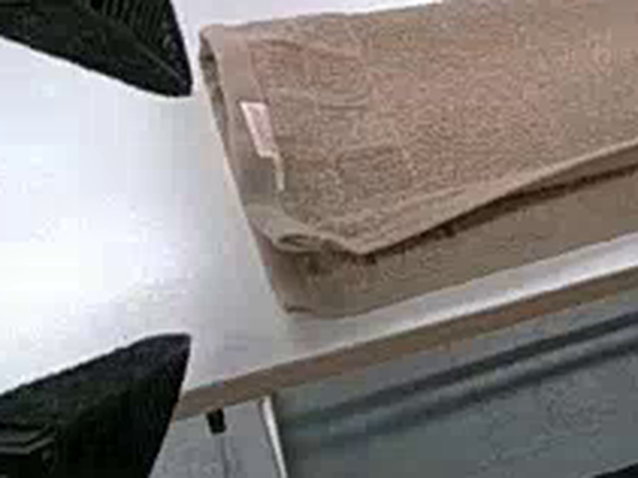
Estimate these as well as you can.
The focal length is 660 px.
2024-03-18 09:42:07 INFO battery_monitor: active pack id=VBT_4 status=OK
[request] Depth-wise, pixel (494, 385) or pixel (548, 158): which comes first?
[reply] pixel (548, 158)
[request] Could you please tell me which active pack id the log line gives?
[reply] The active pack id in the log line is VBT_4.
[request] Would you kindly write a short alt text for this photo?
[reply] A robot gripper's open jaws beside a folded cloth lying near the edge of a table.
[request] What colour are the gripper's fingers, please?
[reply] The gripper's fingers are black.
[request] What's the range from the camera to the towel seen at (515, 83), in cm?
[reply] 30.3 cm
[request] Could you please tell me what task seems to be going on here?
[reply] The gripper seems to be folding or handling a towel on a table.
